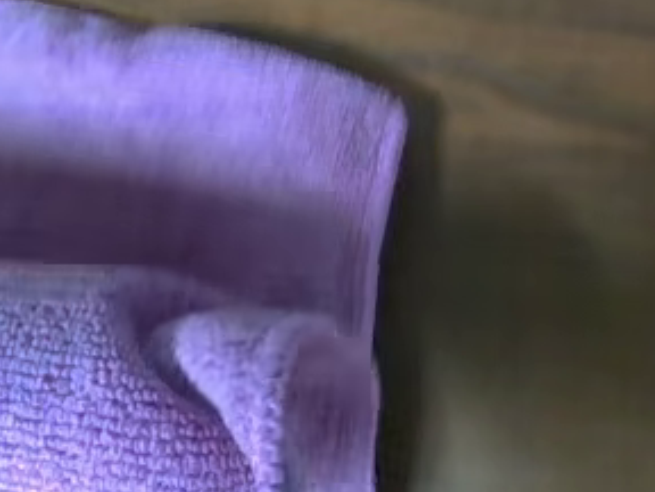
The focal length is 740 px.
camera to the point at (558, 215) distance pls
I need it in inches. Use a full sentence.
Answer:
The estimated depth of the point at (558, 215) from the camera is 6.4 in.
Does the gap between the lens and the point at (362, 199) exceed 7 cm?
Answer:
Yes
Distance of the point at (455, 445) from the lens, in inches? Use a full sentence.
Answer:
The point at (455, 445) is at a depth of 6.3 in.
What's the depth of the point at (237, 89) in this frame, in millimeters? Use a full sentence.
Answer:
From the viewpoint of this photo, the point at (237, 89) is 176 mm away.
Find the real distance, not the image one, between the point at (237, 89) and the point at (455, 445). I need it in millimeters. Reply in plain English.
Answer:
Straight-line distance, the point at (237, 89) to the point at (455, 445): 95 mm.
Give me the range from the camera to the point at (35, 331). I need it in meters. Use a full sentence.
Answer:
The point at (35, 331) lies at roughly 0.114 m from the camera.
